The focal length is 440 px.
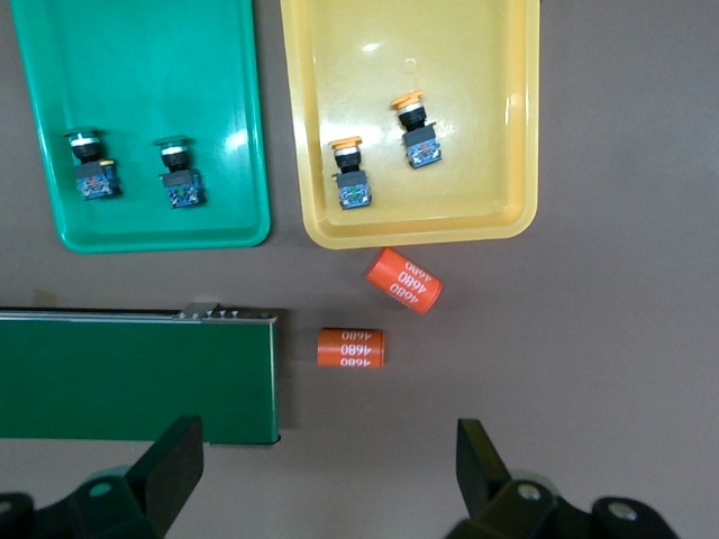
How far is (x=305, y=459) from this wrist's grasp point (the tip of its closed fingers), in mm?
478

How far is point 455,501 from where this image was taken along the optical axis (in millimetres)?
604

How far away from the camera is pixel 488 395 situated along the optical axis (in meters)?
0.57

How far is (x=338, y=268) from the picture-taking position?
0.54 metres

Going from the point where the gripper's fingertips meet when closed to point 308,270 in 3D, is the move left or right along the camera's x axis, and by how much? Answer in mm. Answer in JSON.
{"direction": "left", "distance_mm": 56}

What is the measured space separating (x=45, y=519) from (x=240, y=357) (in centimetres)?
39.6

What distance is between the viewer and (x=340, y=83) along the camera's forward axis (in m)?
0.49

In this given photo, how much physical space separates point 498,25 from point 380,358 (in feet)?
1.31

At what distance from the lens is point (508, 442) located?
0.58 meters

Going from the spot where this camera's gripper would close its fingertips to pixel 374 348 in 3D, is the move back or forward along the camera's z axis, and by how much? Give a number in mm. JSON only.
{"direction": "forward", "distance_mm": 360}

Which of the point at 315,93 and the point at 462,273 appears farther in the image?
the point at 462,273

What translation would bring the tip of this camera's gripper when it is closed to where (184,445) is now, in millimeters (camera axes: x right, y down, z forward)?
(-45, -5, -29)

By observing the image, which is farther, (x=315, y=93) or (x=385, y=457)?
(x=385, y=457)

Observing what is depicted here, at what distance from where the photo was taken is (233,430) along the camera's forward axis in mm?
510

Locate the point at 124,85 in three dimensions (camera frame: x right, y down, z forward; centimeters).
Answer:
(-27.3, -21.3, 49.4)

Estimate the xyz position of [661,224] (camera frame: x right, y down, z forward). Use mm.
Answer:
(358, -57, 516)

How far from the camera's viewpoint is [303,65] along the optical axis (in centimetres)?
46.6

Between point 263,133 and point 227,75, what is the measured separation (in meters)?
0.07

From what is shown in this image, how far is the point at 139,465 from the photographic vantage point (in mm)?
117

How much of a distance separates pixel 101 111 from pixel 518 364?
0.59 metres

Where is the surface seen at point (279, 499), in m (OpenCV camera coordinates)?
(-0.117, 0.320, 0.607)

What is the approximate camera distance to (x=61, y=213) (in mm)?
506

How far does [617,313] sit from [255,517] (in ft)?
1.84

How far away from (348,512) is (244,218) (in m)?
0.43

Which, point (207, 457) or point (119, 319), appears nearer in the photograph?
point (119, 319)
